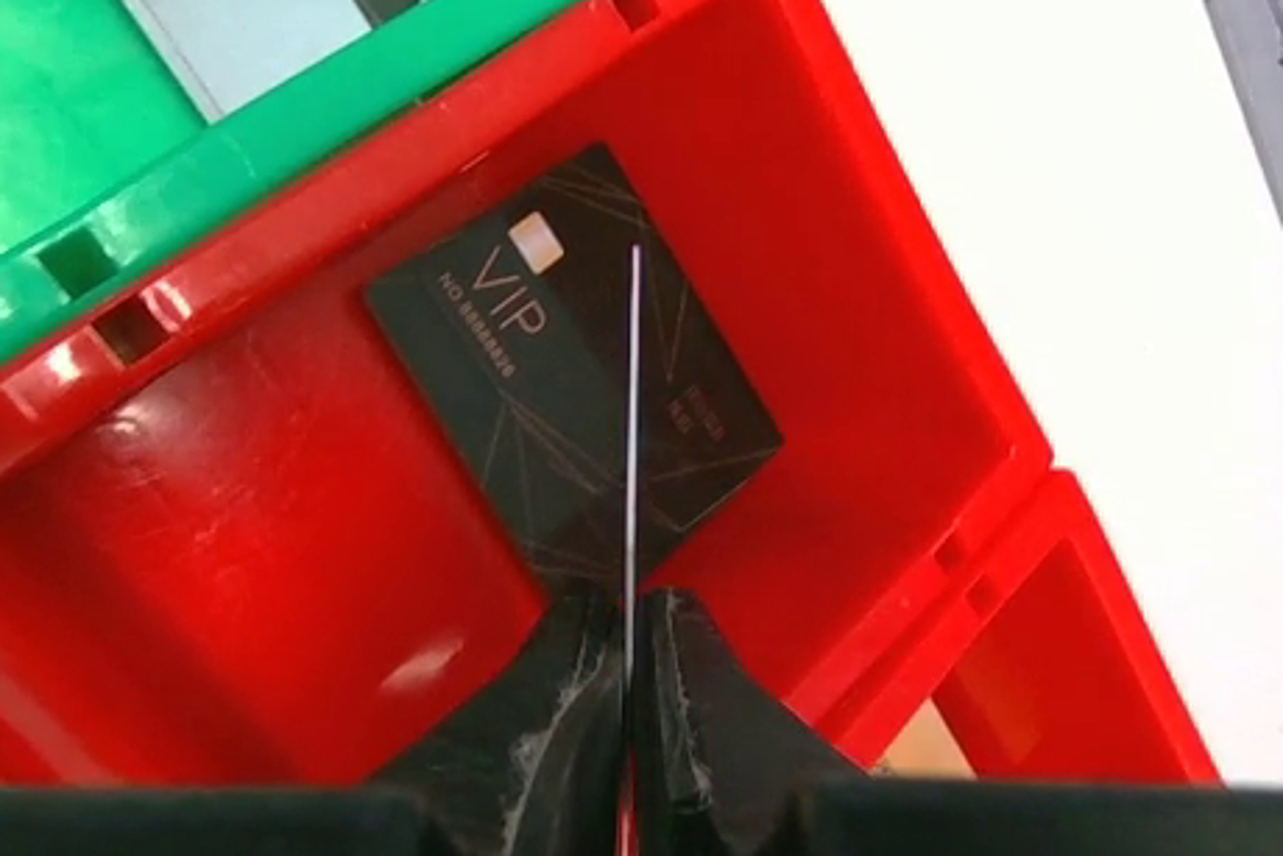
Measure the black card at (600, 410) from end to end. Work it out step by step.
Physical size ≈ 8.5 cm
Edge pixels: (483, 219), (681, 542)
Size in the image = sqrt((681 - 483)^2 + (542 - 219)^2) = 379 px
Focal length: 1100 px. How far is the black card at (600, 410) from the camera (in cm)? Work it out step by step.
Depth = focal length * physical size / size in the image = 1100 * 8.5 / 379 = 24.7 cm
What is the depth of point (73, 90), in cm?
19.4
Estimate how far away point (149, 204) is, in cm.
13.5
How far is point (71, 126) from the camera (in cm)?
19.4
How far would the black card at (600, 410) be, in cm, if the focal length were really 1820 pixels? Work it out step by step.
Depth = focal length * physical size / size in the image = 1820 * 8.5 / 379 = 40.8 cm
